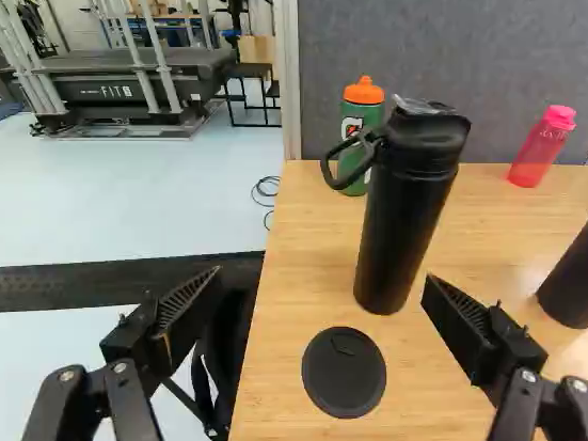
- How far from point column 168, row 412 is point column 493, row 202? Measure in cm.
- roughly 107.6 centimetres
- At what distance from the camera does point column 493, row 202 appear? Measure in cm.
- That's 49.2 centimetres.
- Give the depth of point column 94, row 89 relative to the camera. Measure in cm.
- 233.0 centimetres or so.
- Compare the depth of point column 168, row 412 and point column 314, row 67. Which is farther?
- Farther: point column 168, row 412
